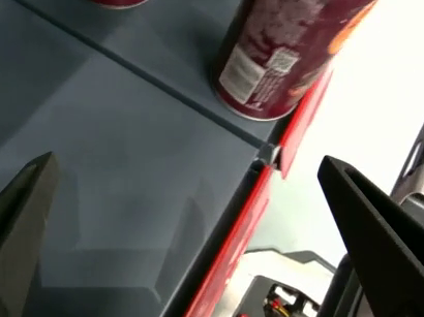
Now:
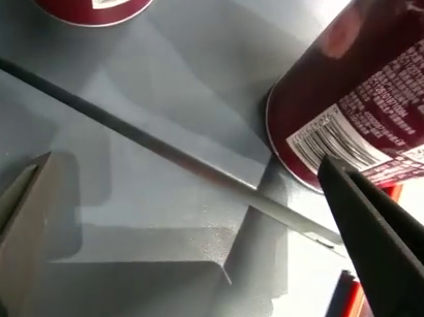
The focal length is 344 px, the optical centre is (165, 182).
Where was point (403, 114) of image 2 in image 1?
[261, 37]
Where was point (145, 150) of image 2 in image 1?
[134, 77]
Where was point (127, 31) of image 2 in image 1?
[131, 16]
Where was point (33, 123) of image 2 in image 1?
[70, 55]
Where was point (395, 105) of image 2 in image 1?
[257, 33]
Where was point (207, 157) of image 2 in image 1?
[171, 86]
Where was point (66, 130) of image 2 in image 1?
[89, 61]
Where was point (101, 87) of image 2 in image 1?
[112, 42]
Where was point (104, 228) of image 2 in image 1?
[106, 113]
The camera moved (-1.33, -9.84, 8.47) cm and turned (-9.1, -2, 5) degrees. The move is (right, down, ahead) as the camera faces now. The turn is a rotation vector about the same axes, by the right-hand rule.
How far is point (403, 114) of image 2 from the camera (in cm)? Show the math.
Match in image 1: (261, 37)
Lens distortion: small
Corrected for the turn = (261, 37) rotated by (9.1, 2, -5) degrees = (266, -44)
Parallax in y = -44 − 114 = -158 px
Pixels from centre = -44 − 182 = -226 px
Depth = (focal length × move down − pixels from centre × move ahead) / parallax = (344 × (-9.84) − (-226) × 8.47) / (-158) = (-3384.96 − (-1914.22)) / (-158) = -1470.74 / (-158) = 9.3 cm
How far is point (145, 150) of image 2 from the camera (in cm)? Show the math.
Match in image 1: (134, 77)
Lens distortion: small
Corrected for the turn = (134, 77) rotated by (9.1, 2, -5) degrees = (132, 17)
Parallax in y = 17 − 150 = -133 px
Pixels from centre = 17 − 182 = -165 px
Depth = (focal length × move down − pixels from centre × move ahead) / parallax = (344 × (-9.84) − (-165) × 8.47) / (-133) = (-3384.96 − (-1397.55)) / (-133) = -1987.41 / (-133) = 14.9 cm
